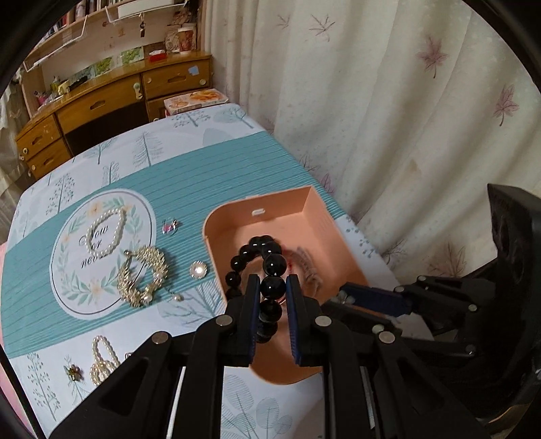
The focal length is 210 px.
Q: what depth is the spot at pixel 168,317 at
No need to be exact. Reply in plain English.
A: From the viewpoint of this photo, the spot at pixel 168,317 is 18 cm away.
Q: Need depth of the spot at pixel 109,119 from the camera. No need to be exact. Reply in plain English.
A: The distance from the camera to the spot at pixel 109,119 is 69 cm.
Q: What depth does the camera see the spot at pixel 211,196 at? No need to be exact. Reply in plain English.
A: The spot at pixel 211,196 is at a depth of 28 cm.
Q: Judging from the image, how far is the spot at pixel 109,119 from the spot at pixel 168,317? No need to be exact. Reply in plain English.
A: In the real scene, the spot at pixel 109,119 and the spot at pixel 168,317 are separated by 106 cm, point to point.
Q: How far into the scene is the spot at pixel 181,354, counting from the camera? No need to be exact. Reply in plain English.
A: The image puts the spot at pixel 181,354 at a depth of 6 cm.
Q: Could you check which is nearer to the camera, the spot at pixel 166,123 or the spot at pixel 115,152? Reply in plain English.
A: In this photo, of the spot at pixel 166,123 and the spot at pixel 115,152, the one closer to the camera is the spot at pixel 115,152.
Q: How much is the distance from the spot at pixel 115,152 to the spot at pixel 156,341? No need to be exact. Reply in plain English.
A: The distance of the spot at pixel 115,152 from the spot at pixel 156,341 is about 42 cm.
